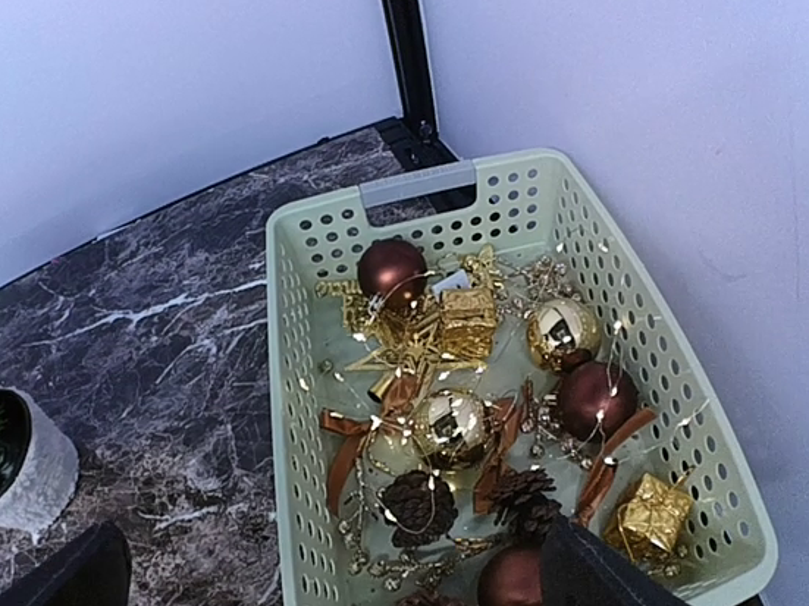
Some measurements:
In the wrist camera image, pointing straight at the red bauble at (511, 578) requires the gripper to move down.
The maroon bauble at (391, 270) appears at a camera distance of 33.1cm.
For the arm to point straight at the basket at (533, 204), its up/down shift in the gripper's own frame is 0.9cm up.
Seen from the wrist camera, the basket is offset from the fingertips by 13.9cm to the right.
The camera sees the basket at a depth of 32.8cm.
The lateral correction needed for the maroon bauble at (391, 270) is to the right.
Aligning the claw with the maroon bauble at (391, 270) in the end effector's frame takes 3.7cm to the right and 3.5cm down.
